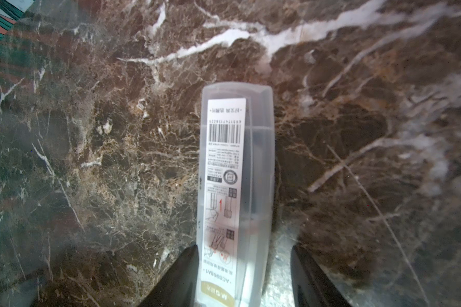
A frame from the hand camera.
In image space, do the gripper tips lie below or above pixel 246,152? below
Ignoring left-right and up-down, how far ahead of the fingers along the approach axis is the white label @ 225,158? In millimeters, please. 23
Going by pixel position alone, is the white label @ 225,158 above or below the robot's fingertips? above
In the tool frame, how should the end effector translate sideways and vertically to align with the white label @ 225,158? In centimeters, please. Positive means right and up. -1.0, 4.4
